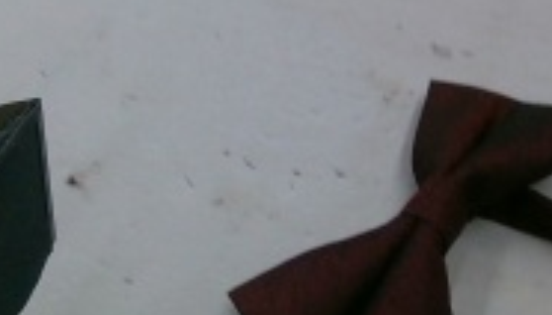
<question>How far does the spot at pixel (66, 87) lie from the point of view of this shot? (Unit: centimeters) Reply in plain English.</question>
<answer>Its depth is about 24.4 centimetres.</answer>
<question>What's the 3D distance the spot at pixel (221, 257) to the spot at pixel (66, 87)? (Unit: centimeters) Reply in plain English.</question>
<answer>Around 9.8 centimetres, point to point.</answer>
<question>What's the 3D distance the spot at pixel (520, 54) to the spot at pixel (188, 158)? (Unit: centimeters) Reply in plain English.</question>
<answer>Roughly 13.5 centimetres in a straight line.</answer>
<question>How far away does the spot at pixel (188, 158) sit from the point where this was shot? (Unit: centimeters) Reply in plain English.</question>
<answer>22.1 centimetres, roughly.</answer>
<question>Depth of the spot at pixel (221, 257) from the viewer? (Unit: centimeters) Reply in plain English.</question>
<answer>Around 19.7 centimetres.</answer>
